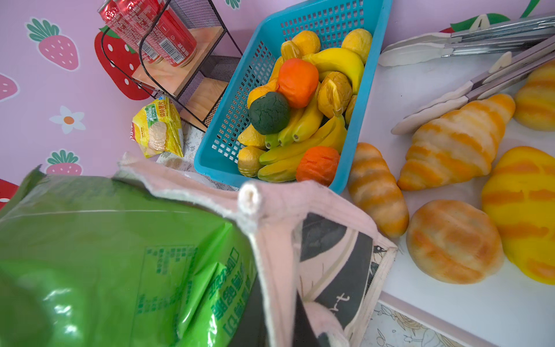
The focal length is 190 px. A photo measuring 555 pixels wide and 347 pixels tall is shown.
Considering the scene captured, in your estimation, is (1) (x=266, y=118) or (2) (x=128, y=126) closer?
(1) (x=266, y=118)

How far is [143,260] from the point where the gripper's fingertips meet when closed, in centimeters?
6.7

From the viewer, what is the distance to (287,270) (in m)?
0.072

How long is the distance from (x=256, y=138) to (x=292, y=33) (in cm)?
23.7

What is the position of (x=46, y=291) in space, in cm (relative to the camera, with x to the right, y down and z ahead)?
(-9.7, 4.9, 8.3)

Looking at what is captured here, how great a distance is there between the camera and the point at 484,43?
270mm

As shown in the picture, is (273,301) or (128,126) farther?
(128,126)

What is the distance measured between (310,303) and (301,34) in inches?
16.58

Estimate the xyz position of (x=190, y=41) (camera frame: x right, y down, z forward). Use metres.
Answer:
(-0.151, -0.213, 0.348)

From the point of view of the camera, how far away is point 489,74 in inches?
9.63

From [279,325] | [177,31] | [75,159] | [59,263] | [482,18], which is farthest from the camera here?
[75,159]

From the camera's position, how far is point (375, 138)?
307mm

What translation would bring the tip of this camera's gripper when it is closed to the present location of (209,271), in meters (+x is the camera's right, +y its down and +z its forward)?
(-0.036, 0.005, 0.019)

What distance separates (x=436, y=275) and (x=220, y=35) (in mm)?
463

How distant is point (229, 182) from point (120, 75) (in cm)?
52.8

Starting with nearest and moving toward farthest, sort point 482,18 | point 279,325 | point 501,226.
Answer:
point 279,325 < point 501,226 < point 482,18

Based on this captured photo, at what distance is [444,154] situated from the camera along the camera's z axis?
0.224m

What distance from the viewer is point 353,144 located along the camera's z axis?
0.706 feet

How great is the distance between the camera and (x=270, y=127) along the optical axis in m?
0.313

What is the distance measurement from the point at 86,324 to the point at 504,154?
0.366 meters

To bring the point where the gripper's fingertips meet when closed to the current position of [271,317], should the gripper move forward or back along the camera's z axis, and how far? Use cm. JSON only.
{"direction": "back", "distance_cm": 3.2}

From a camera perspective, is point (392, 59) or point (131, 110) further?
point (131, 110)

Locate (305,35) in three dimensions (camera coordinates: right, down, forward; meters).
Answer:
(0.061, -0.244, 0.378)

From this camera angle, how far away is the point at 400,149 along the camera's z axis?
284 millimetres

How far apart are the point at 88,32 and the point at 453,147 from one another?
0.775 metres

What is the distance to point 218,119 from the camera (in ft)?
1.197

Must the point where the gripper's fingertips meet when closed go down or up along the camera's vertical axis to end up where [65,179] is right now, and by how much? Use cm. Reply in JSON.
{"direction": "up", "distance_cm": 4.4}
